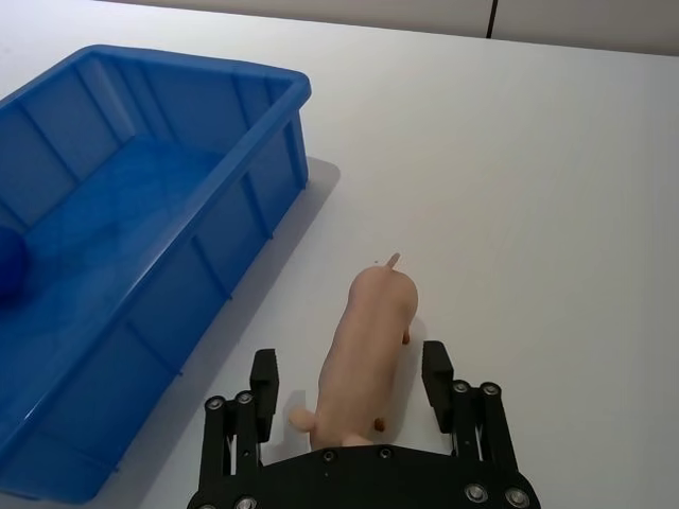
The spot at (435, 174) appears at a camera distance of 285 mm.
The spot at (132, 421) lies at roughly 182 mm from the camera.
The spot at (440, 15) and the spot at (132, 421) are 427 mm apart.
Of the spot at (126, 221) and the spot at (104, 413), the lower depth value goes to the spot at (104, 413).
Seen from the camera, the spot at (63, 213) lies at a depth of 287 mm.
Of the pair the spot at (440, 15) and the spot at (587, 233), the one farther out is the spot at (440, 15).
